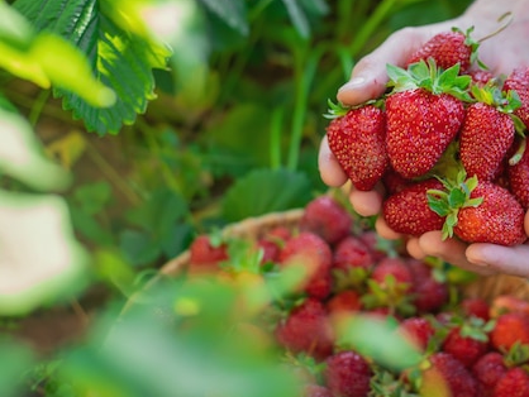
Work out how far the ripe strawberry at (423, 115) is from the camera's viewpoint.
1. 54.9 cm
2. 34.5 cm
1.

Distance between the spot at pixel (422, 162) and the ripe strawberry at (423, 115) please
1. 1.2 cm
2. 4.4 cm
3. 2.3 cm
3.

Give the 3D distance separating the green strawberry calyx at (430, 80) and the spot at pixel (528, 202).
1. 29.4 cm
2. 57.1 cm
3. 15.1 cm
4. 7.8 cm
4.

